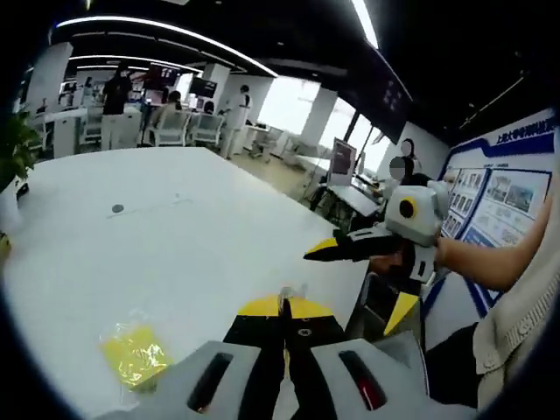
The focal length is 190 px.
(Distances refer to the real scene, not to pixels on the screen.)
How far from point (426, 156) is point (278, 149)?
3.873 meters

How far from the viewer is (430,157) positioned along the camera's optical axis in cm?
327.7

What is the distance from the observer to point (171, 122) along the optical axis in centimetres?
201.1

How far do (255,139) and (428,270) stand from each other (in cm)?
489.7

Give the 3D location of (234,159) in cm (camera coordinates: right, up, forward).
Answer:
(-107.4, 110.2, 384.3)

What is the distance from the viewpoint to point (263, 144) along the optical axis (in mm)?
4537

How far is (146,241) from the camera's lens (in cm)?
33.2

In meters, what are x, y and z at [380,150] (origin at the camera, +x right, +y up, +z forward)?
(2.412, 1.479, 4.009)

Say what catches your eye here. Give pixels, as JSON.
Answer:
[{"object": "poster wall", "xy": [499, 201]}]

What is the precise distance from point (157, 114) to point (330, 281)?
289.4 centimetres

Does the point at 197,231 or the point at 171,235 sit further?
the point at 197,231

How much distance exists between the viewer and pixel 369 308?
90.2 centimetres

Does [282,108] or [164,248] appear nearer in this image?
[164,248]

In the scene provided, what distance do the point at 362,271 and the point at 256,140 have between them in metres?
4.617

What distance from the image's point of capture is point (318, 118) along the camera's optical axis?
14.852 ft

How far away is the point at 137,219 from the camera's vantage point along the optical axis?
372 mm

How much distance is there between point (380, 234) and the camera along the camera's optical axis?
0.740 ft
